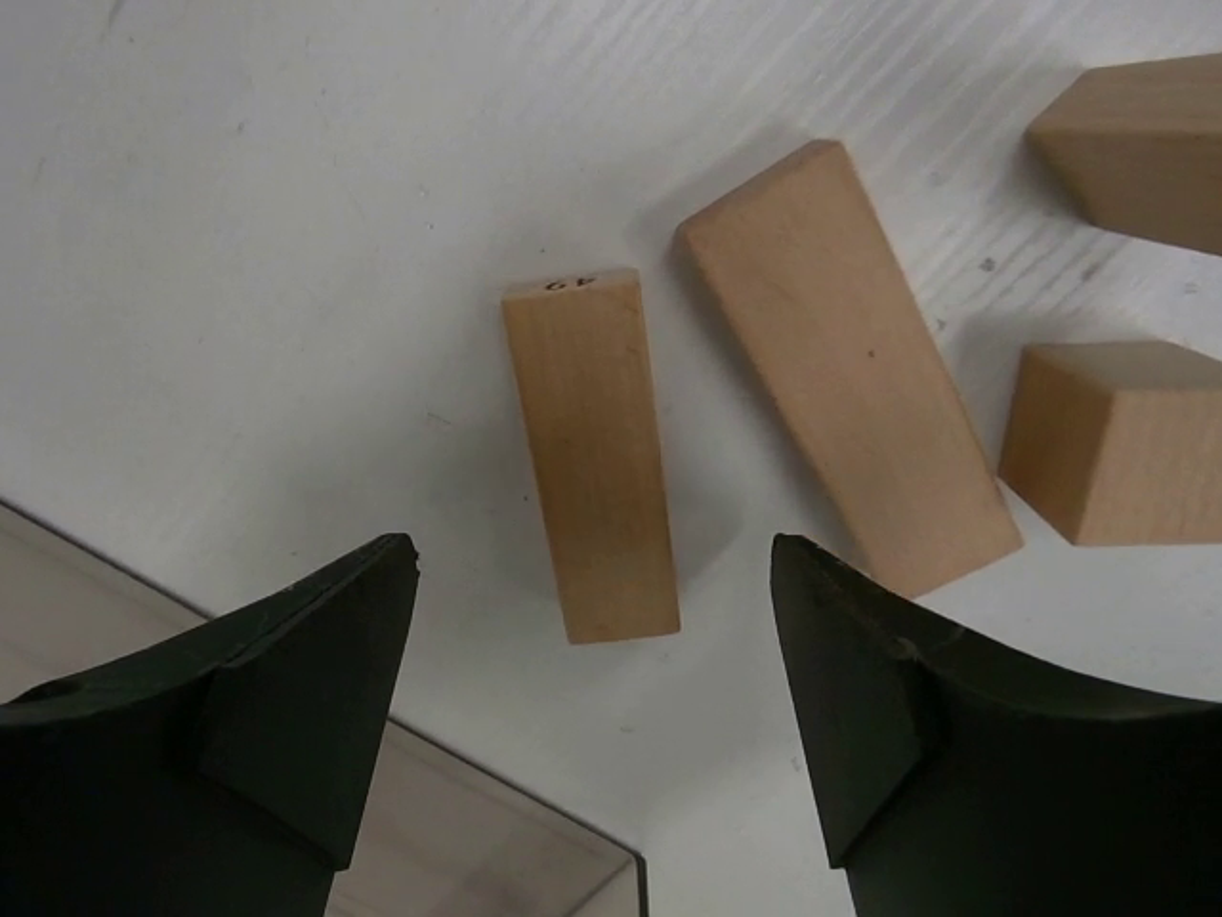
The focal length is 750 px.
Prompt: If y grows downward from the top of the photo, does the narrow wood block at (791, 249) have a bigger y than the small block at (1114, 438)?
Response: no

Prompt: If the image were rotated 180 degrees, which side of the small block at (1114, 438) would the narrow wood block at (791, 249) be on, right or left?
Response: right

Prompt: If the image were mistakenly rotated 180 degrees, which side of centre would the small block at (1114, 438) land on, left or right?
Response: left

